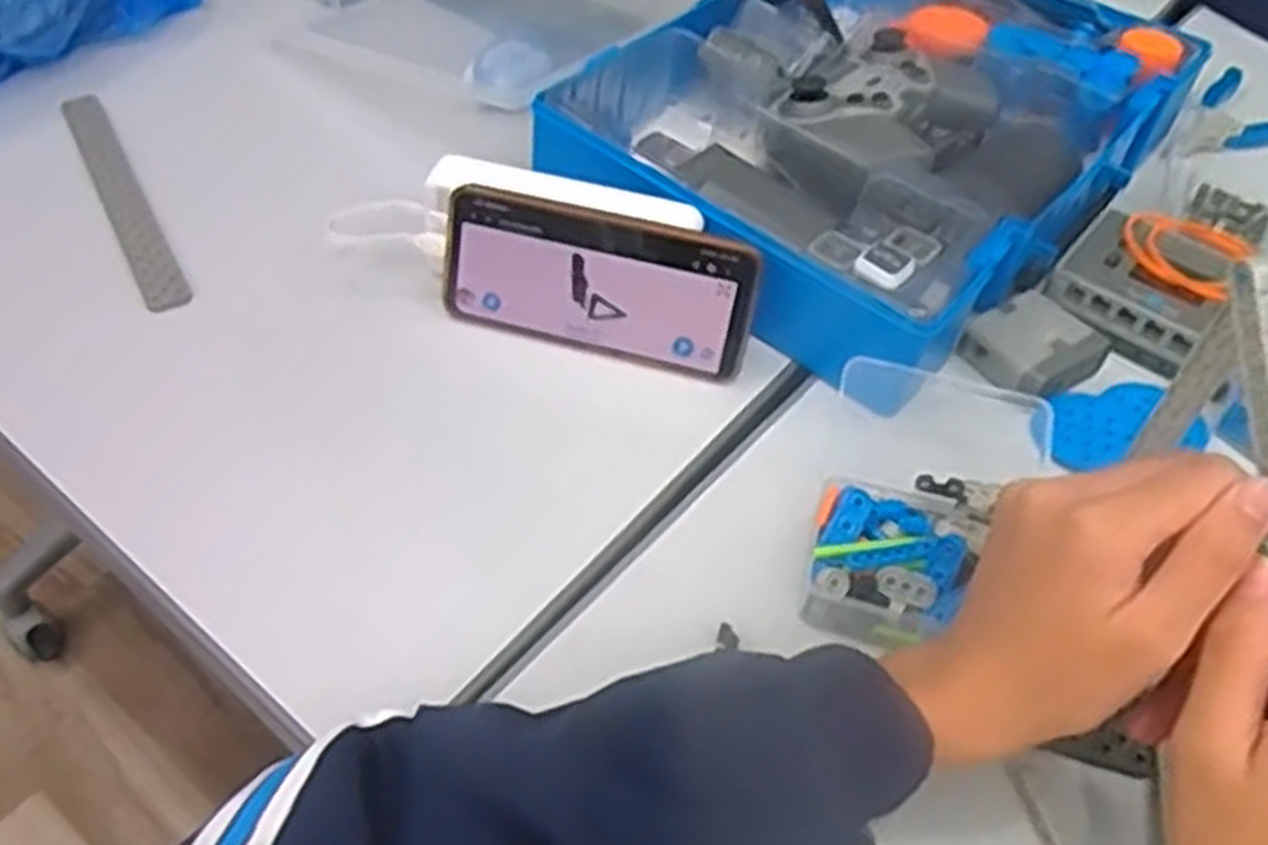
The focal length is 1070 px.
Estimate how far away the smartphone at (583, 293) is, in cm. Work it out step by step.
Edge pixels: (445, 240), (752, 316)
Real span across the line of sight ≈ 16.4 cm
Span in pixels = √((752 - 445)² + (316 - 240)²) = 316 px
Distance = focal length · real span / span in pixels = 1070 · 16.4 / 316 = 55.5 cm
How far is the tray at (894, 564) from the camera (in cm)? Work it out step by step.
Edge pixels: (808, 564), (976, 564)
Real span across the line of sight ≈ 7.3 cm
Span in pixels = 976 - 808 = 168 px
Distance = focal length · real span / span in pixels = 1070 · 7.3 / 168 = 46.5 cm
